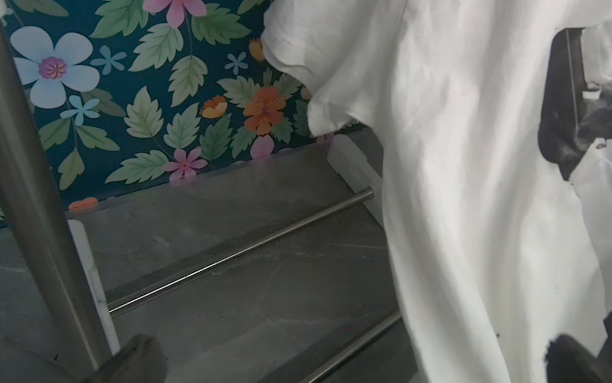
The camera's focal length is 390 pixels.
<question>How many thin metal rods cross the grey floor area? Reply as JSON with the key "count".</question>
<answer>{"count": 2}</answer>
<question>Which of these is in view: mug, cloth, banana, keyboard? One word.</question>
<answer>Cloth</answer>
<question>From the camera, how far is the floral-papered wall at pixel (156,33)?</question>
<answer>Around 46.7 cm.</answer>
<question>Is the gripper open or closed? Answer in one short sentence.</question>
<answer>The gripper is open.</answer>
